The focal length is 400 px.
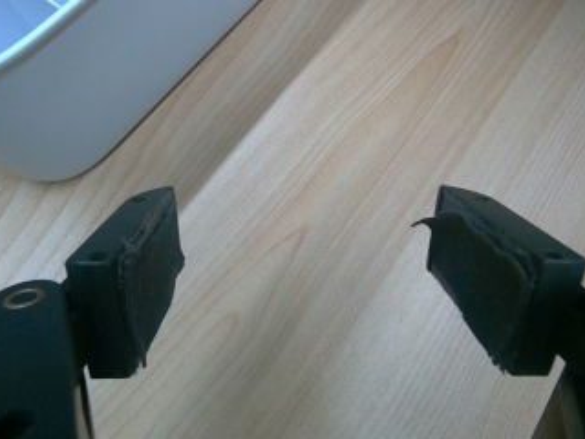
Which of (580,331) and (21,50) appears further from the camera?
(21,50)

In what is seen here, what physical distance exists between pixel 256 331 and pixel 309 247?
0.043 m

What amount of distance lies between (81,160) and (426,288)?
0.161 meters

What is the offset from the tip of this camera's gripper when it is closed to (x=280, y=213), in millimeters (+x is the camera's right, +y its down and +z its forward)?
(-6, 2, 76)

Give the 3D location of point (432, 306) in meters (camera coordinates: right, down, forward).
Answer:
(0.061, 0.038, 0.176)

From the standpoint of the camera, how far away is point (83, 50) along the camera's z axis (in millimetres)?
128

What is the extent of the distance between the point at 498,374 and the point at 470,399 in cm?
1.7

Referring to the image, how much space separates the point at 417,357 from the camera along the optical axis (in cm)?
16.9

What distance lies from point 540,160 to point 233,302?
0.168 metres

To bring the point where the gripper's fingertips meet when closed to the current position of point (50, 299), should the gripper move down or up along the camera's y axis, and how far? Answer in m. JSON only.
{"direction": "down", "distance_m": 0.018}

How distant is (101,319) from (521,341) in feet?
0.250

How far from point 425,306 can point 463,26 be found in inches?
6.31

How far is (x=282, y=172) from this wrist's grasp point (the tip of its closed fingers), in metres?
0.084

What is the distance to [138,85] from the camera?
0.166m

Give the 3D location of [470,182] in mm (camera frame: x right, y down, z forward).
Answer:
(87, -18, 196)

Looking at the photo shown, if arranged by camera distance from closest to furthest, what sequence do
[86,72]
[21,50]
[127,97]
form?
[21,50]
[86,72]
[127,97]

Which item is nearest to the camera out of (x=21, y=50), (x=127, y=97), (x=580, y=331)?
(x=580, y=331)

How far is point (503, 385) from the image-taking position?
0.168 m

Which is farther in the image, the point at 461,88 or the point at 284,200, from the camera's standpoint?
the point at 461,88

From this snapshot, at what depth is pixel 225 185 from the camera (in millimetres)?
185

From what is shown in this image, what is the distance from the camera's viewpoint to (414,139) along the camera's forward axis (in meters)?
0.201

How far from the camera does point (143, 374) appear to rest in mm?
158

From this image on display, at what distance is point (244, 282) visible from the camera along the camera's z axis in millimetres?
172

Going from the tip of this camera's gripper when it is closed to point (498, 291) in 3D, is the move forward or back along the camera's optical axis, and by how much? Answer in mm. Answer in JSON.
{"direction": "back", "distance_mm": 30}

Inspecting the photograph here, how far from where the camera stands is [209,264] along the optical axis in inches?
6.84

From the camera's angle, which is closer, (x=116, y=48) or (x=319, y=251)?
(x=116, y=48)

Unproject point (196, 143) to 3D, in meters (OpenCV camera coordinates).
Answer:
(-0.047, -0.037, 0.190)
